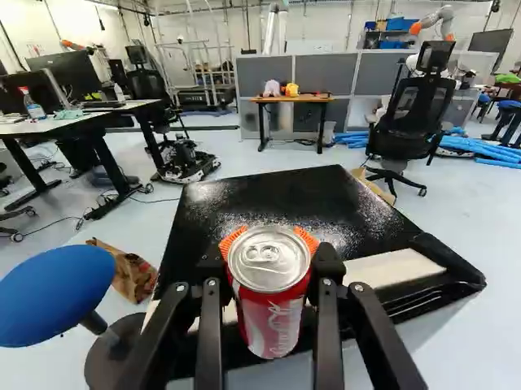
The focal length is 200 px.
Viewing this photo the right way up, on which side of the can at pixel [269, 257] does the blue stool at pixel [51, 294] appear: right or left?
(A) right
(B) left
(B) left
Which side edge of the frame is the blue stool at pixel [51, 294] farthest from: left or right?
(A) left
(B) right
(B) right
